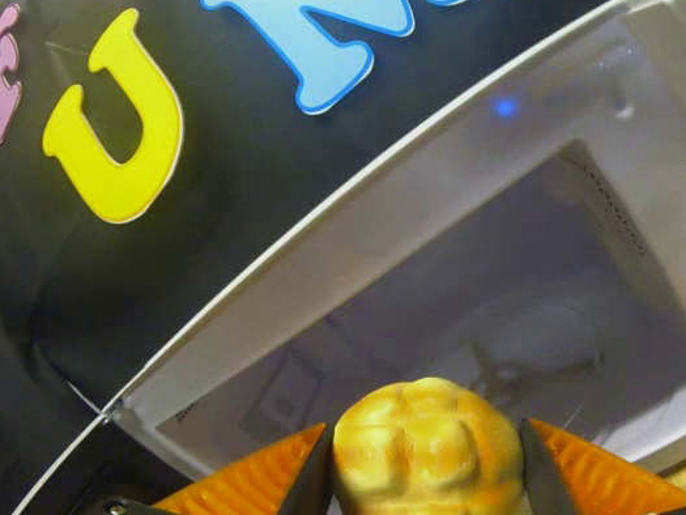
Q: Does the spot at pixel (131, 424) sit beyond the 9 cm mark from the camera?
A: yes
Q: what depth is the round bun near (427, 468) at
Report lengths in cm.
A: ~10.6 cm
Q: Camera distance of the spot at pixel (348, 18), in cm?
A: ~41.3 cm
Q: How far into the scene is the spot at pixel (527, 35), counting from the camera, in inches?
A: ~14.3 in
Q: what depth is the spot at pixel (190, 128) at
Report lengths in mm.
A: ~522 mm
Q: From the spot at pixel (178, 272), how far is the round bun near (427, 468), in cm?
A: ~56.9 cm
